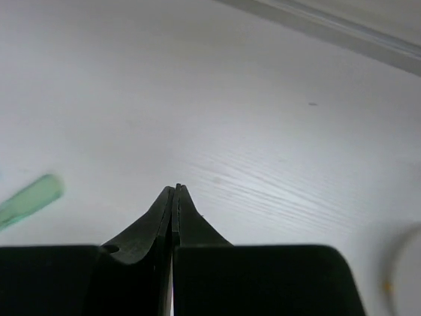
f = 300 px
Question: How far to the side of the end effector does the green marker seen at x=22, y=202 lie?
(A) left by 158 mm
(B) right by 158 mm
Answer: A

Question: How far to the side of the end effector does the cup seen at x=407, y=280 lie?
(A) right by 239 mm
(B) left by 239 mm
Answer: A

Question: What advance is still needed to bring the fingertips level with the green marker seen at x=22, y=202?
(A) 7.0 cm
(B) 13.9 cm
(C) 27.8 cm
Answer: A

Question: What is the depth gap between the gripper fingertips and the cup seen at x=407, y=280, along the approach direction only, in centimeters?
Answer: 1.5 cm

